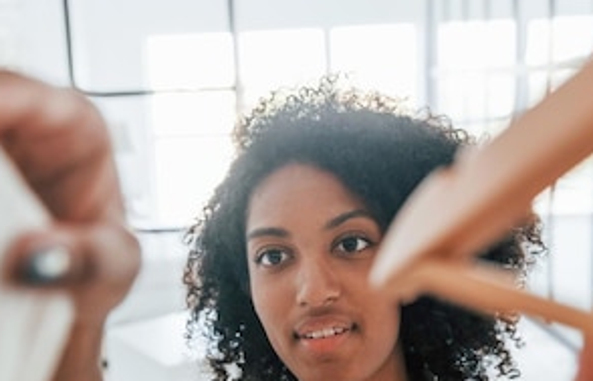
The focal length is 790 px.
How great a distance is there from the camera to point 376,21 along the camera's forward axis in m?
3.76

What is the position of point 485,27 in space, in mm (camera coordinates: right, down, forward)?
(630, -544, 2725)

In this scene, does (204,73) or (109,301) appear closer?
(109,301)

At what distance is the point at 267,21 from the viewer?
371 centimetres

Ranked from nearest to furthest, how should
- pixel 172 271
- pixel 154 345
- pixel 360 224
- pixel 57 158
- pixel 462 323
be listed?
pixel 57 158 < pixel 360 224 < pixel 462 323 < pixel 154 345 < pixel 172 271

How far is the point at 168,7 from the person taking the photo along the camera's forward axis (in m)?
3.53

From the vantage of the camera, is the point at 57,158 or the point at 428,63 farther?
the point at 428,63

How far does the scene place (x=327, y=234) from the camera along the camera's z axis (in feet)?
2.06

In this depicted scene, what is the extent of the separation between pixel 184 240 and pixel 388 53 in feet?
9.95

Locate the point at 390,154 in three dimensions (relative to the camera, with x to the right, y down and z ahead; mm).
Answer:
(79, -30, 674)

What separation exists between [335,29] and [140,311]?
1.68 meters

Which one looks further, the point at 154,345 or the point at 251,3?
the point at 251,3

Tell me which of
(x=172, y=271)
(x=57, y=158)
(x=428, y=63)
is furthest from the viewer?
(x=428, y=63)

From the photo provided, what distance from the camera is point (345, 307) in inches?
23.6

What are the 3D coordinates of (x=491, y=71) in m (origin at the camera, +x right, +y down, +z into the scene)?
(0.61, -0.37, 2.53)

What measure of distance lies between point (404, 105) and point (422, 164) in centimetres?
13

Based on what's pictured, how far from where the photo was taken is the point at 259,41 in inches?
145

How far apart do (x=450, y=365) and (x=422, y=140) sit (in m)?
0.23

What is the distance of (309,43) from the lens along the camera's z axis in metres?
3.67

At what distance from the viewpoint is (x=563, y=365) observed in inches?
69.2

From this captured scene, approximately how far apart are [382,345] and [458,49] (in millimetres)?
2577

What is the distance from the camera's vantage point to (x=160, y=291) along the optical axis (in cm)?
296

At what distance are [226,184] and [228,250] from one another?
64 mm
